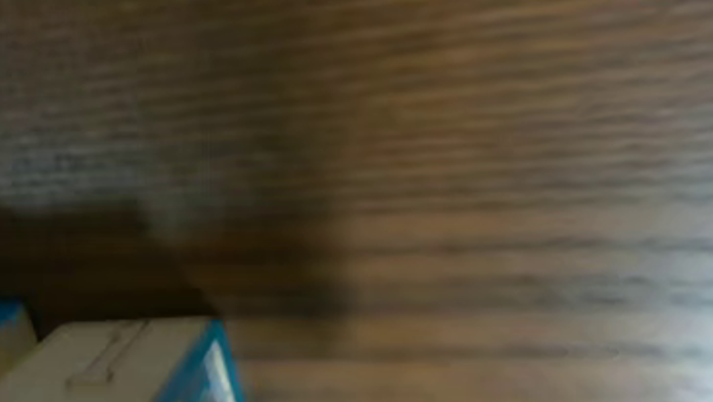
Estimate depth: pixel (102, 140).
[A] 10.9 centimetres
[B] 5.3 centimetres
[A] 10.9 centimetres
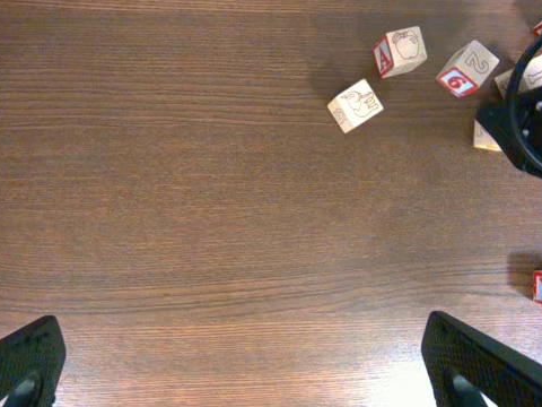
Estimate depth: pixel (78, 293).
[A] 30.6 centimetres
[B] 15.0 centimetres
[A] 30.6 centimetres
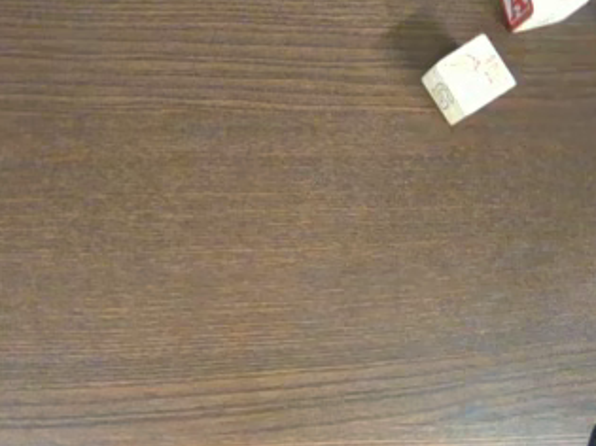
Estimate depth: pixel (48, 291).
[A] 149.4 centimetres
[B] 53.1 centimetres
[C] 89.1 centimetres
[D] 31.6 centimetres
[D] 31.6 centimetres
